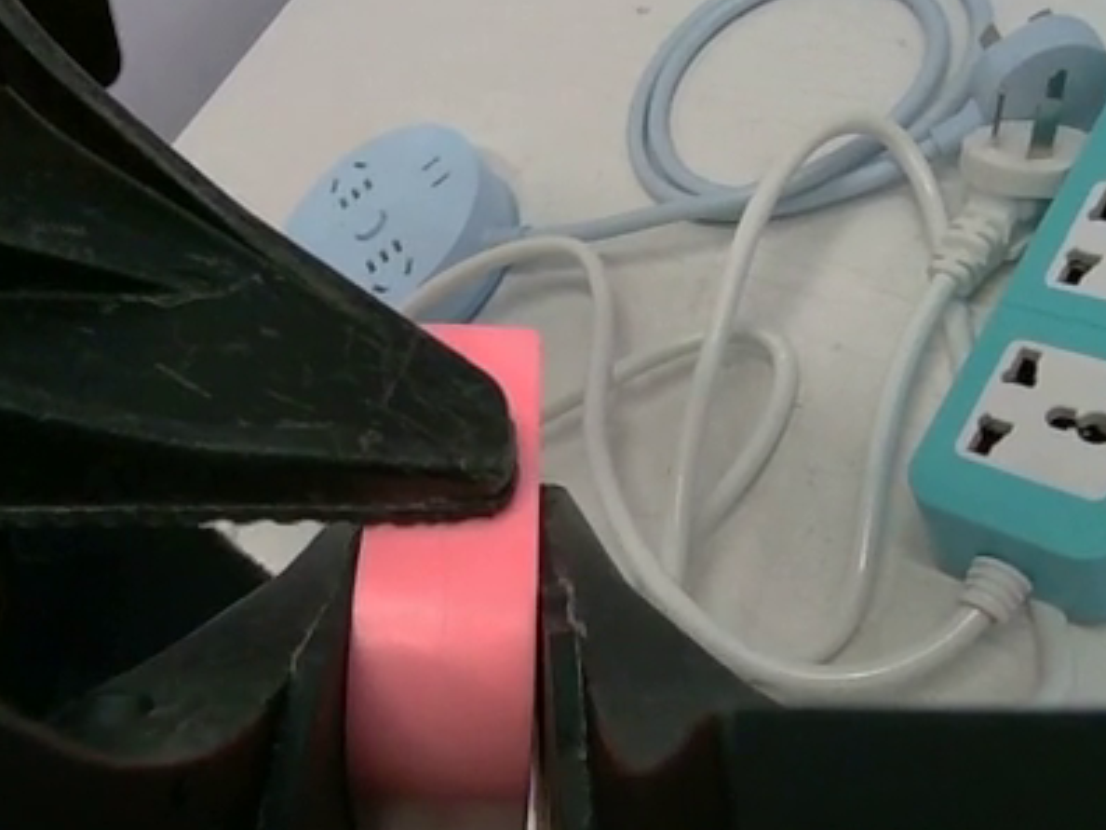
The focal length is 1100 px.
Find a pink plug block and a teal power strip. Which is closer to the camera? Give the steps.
Pink plug block: pixel (439, 722), depth ≈ 9.4 cm
Teal power strip: pixel (1059, 456), depth ≈ 23.8 cm
Comparison: 9.4 < 23.8
Closer: pink plug block
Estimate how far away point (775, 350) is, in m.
0.331
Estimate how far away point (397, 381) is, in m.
0.102
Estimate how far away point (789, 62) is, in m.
0.398
